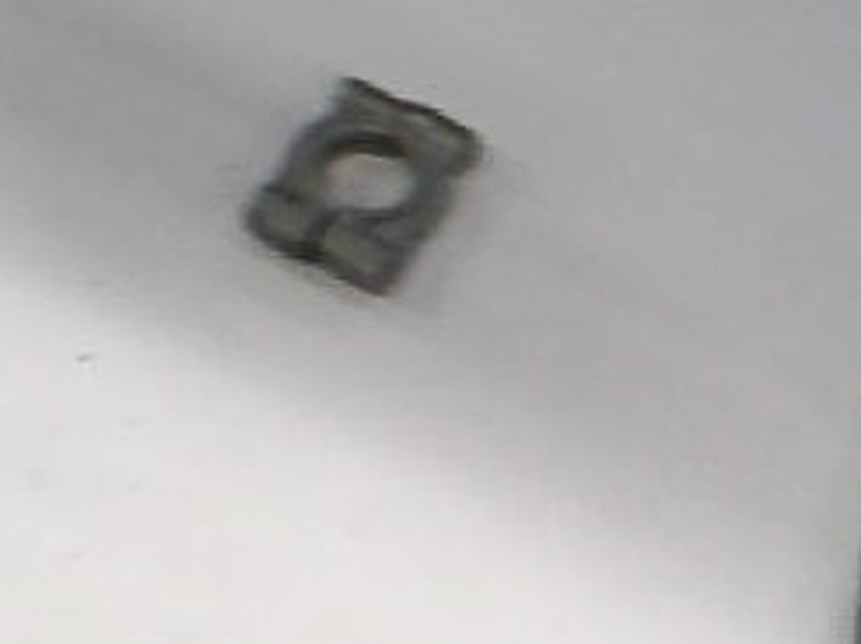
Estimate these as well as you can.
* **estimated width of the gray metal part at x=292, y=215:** 4.1 cm
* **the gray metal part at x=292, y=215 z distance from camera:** 43.1 cm
